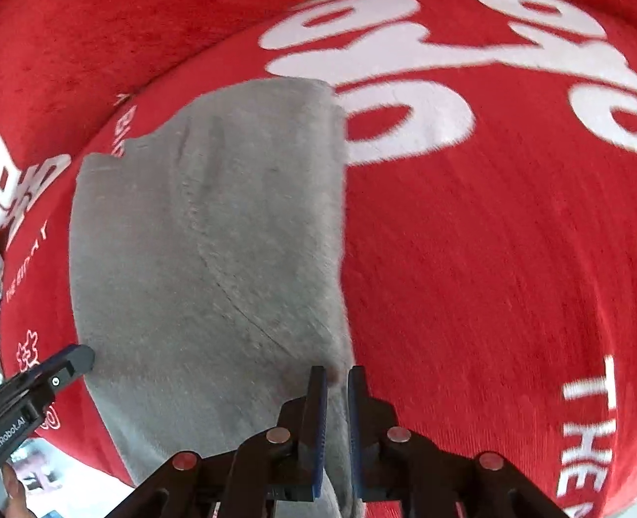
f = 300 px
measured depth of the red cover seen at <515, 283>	14.2 centimetres
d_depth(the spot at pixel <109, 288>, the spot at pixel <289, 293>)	4.0 centimetres
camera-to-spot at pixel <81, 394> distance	28.4 centimetres
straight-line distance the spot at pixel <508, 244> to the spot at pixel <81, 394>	47.7 centimetres
